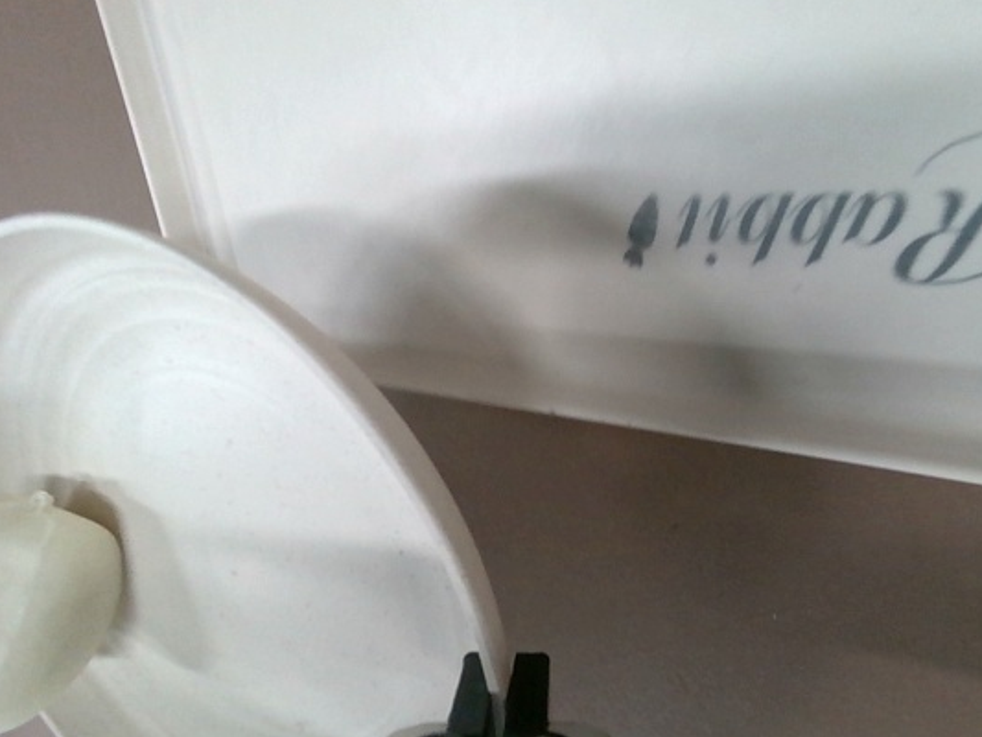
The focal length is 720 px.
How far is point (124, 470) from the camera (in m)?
0.20
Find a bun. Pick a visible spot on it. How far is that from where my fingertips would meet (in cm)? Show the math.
Where the fingertips would meet: at (506, 691), depth ~ 16.4 cm
Bun: at (24, 605), depth ~ 19.1 cm
Forward = object depth - fingertip depth = 19.1 - 16.4 = 2.7 cm
Right of the fingertips ~ -13.2 cm
Down from the fingertips ~ -1.3 cm
Straight-line distance = sqrt(forward**2 + right**2 + down**2) = sqrt(2.7**2 + (-13.2)**2 + (-1.3)**2) = 13.5 cm
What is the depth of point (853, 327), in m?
0.15
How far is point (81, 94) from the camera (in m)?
0.28
